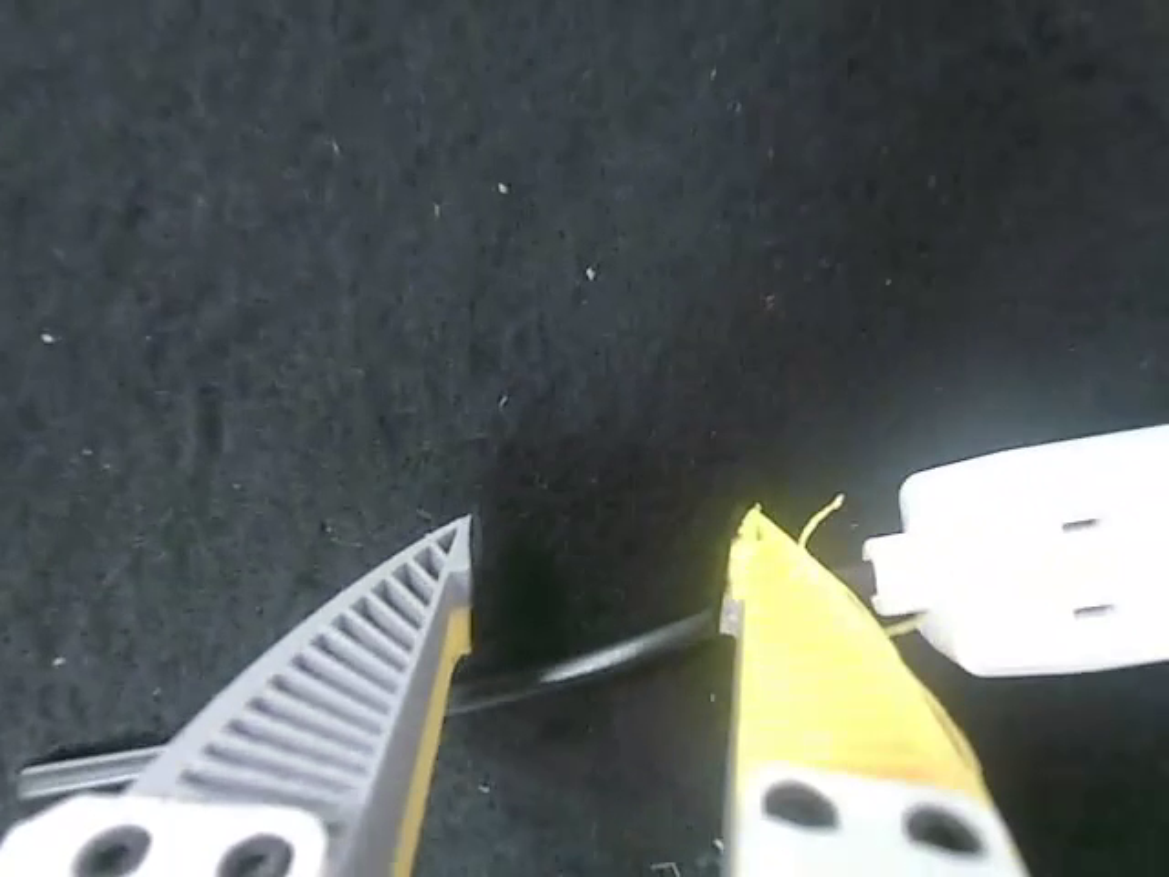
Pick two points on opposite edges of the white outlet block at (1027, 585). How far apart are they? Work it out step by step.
Real span: about 3.1 cm
Endpoints: (1009, 450), (1040, 674)
Span in the image = sqrt((1040 - 1009)^2 + (674 - 450)^2) = 226 px
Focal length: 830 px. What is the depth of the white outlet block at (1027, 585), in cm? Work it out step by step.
Depth = focal length * real span / span in the image = 830 * 3.1 / 226 = 11.4 cm
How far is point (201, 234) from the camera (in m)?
0.129
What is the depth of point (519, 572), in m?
0.133
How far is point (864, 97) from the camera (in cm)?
13.5
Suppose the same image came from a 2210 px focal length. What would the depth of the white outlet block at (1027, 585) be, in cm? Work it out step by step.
Depth = focal length * real span / span in the image = 2210 * 3.1 / 226 = 30.3 cm
